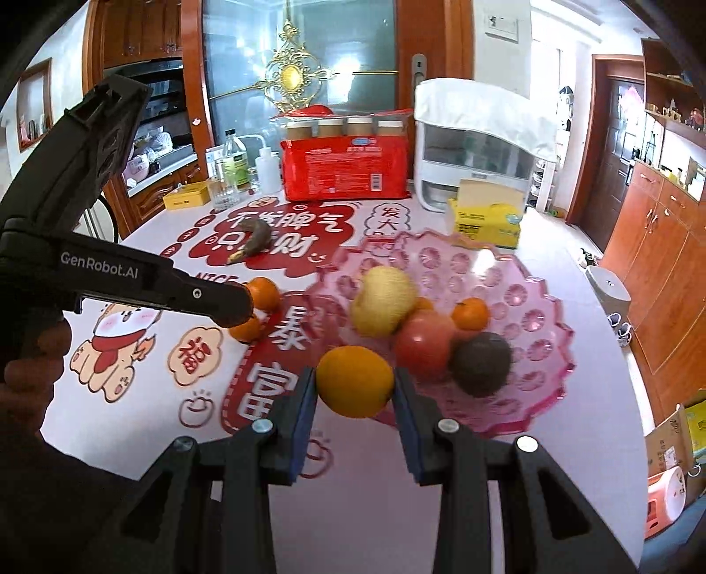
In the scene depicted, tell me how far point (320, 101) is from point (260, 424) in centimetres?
79.4

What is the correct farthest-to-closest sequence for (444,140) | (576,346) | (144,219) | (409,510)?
(144,219) → (444,140) → (576,346) → (409,510)

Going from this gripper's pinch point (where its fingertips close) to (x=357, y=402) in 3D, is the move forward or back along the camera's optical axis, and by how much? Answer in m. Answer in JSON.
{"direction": "back", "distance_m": 0.026}

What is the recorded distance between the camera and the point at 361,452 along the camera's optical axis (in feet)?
0.691

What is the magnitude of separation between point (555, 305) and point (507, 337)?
68 mm

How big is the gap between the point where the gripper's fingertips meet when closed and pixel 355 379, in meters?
0.026

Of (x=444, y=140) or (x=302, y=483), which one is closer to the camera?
(x=302, y=483)

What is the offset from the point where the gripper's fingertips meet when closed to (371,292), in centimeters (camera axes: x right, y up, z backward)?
(1.5, 4.7, -11.0)

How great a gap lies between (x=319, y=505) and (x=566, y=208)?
137.67 inches

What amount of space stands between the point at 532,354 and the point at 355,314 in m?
0.186

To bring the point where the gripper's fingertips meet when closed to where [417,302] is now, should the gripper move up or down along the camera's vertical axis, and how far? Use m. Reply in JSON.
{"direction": "up", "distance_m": 0.038}

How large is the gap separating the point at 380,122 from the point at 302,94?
28.8 cm

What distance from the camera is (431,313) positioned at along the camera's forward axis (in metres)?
0.239

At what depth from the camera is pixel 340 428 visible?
0.747ft

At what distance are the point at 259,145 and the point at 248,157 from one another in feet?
0.181

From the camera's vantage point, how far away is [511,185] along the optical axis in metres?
0.436

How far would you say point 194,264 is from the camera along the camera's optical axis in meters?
0.436

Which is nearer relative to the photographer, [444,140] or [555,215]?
[444,140]

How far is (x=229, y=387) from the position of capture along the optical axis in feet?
0.846

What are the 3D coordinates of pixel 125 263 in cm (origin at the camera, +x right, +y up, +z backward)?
(-7.9, 1.4, -6.7)

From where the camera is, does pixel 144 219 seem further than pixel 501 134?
Yes

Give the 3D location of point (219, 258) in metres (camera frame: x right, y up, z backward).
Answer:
(-0.244, 0.082, -0.440)

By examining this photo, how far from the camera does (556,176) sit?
2139mm

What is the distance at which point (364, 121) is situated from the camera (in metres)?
0.493

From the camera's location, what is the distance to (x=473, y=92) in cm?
35.7

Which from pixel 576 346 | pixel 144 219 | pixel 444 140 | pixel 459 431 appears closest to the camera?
pixel 459 431

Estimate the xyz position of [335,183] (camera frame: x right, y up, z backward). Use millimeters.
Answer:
(-43, 273, -564)
